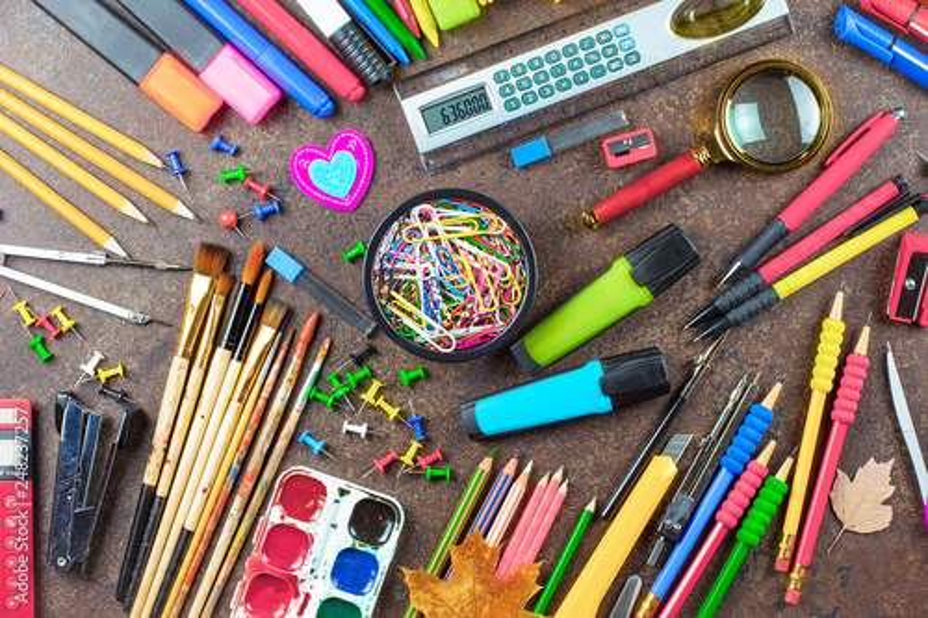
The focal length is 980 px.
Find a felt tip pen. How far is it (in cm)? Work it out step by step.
Position in the image: (568, 394)
Opposite edges: (464, 424), (667, 370)
Apparent size = sqrt((667 - 464)^2 + (424 - 370)^2) = 210 px
Actual size ≈ 11.5 cm
Distance from the camera = focal length * actual size / apparent size = 980 * 11.5 / 210 = 53.7 cm
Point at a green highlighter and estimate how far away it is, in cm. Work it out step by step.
Position in the image: (609, 297)
Opposite edges: (520, 362), (689, 240)
Apparent size = sqrt((689 - 520)^2 + (362 - 240)^2) = 208 px
Actual size ≈ 11.5 cm
Distance from the camera = focal length * actual size / apparent size = 980 * 11.5 / 208 = 54.2 cm
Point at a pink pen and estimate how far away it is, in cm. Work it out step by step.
Position in the image: (821, 188)
Opposite edges: (721, 284), (901, 108)
Apparent size = sqrt((901 - 721)^2 + (284 - 108)^2) = 252 px
Actual size ≈ 14.0 cm
Distance from the camera = focal length * actual size / apparent size = 980 * 14.0 / 252 = 54.4 cm
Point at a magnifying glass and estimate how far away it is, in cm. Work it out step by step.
Position in the image: (743, 134)
Opposite edges: (585, 223), (823, 88)
Apparent size = sqrt((823 - 585)^2 + (223 - 88)^2) = 274 px
Actual size ≈ 15.2 cm
Distance from the camera = focal length * actual size / apparent size = 980 * 15.2 / 274 = 54.4 cm
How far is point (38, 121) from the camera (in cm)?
55.3
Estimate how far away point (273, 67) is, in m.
0.542
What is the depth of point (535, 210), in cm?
55.6
